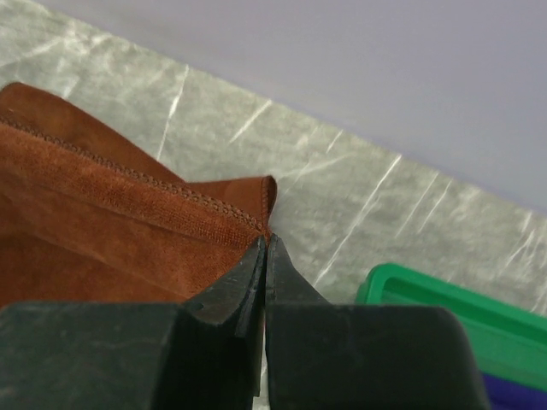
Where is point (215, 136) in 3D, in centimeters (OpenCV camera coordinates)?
(-6.4, -6.7, 33.3)

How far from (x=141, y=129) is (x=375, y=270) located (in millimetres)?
250

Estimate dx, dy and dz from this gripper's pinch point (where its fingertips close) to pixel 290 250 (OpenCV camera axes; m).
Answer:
(0.015, 0.026, 0.168)

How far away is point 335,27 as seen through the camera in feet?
0.789

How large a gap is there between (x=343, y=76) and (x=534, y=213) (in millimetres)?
273

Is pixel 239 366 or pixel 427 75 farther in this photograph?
pixel 427 75

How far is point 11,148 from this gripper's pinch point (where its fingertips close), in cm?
14.4

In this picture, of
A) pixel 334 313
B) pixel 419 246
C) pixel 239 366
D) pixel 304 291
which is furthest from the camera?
pixel 419 246

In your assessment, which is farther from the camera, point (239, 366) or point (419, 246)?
point (419, 246)

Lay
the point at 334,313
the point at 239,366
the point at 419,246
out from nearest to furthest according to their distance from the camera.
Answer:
the point at 334,313, the point at 239,366, the point at 419,246

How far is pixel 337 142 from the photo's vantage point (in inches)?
13.87

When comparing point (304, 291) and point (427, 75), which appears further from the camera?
point (427, 75)

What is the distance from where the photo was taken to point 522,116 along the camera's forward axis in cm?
25.7

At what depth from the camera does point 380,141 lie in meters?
0.352

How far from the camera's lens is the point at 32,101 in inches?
11.75

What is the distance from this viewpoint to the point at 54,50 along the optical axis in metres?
0.327

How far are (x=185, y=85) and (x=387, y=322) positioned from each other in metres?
0.351

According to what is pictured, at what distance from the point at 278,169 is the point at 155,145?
0.393 ft

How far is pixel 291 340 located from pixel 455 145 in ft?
1.108

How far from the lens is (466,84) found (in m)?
0.246

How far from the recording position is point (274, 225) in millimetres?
321

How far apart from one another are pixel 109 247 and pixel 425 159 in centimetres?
31.0

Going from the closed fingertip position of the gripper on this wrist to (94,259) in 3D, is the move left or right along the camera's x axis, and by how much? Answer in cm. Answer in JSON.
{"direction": "left", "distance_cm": 13.9}

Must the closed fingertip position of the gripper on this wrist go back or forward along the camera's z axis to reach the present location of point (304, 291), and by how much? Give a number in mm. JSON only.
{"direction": "back", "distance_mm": 63}

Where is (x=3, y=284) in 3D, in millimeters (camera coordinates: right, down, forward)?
(-216, 63, 259)

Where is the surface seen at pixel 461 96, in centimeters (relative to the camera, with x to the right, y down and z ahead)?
(14.0, -8.3, 25.8)

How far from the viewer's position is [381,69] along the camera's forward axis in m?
0.263
